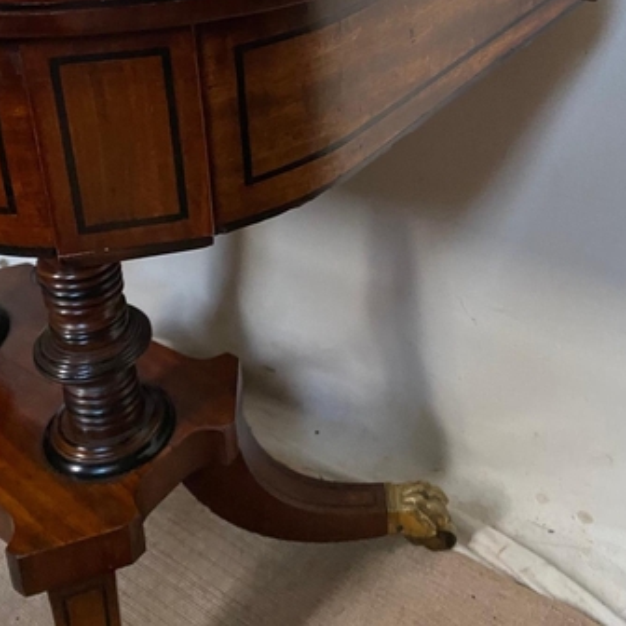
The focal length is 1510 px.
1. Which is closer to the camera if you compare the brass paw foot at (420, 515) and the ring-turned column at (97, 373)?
The ring-turned column
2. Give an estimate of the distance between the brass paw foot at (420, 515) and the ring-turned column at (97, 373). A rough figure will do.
44 centimetres
